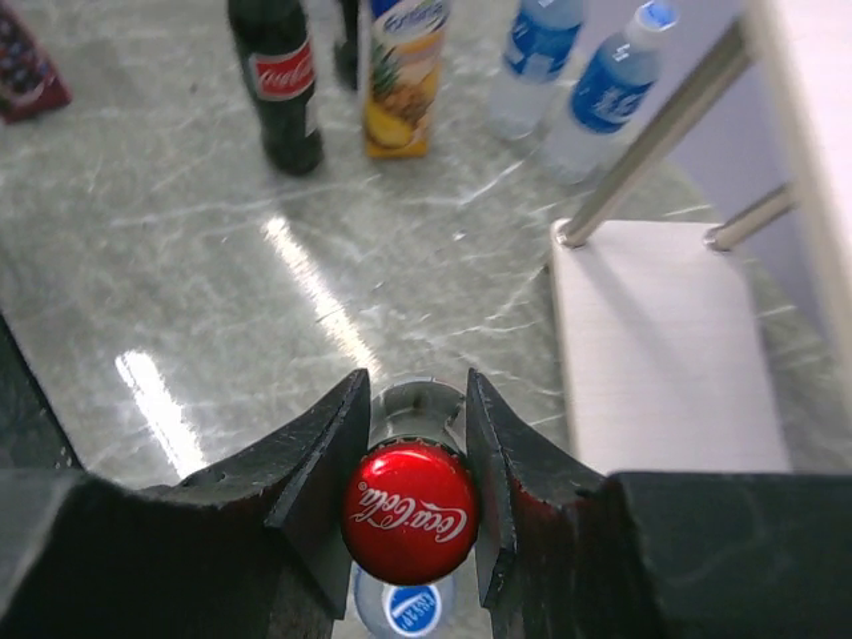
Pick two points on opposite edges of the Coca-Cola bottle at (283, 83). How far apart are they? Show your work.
Physical size ≈ 5.7 cm
Endpoints: (248, 90), (315, 77)
Size in pixels = sqrt((315 - 248)^2 + (90 - 77)^2) = 68 px
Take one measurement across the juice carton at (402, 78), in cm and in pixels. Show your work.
Physical size ≈ 6.8 cm
Endpoints: (364, 78), (438, 78)
Size in pixels = 438 - 364 = 74 px
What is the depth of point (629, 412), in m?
0.47
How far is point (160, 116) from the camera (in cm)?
56.4
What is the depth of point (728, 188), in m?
0.59
